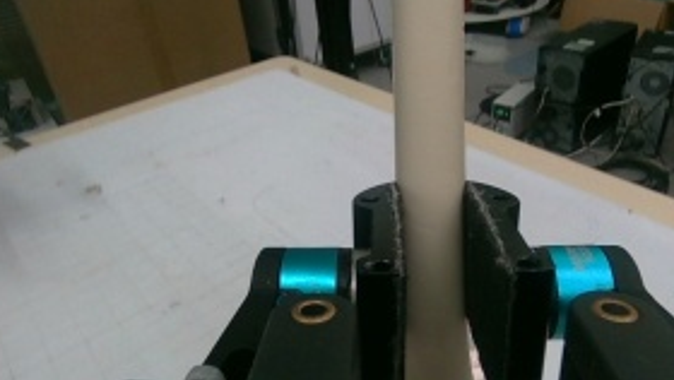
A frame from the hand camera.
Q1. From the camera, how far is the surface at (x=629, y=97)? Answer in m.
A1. Maybe 1.596 m.

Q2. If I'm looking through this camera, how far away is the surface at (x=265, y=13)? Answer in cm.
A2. Depth: 239.1 cm.

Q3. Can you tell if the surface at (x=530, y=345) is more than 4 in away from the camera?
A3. Nope.

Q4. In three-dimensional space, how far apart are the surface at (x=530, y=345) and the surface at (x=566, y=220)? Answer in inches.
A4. Close to 15.8 in.

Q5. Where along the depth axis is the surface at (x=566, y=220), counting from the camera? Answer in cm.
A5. Looks like 43.5 cm.

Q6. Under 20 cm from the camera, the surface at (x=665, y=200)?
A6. Nope.

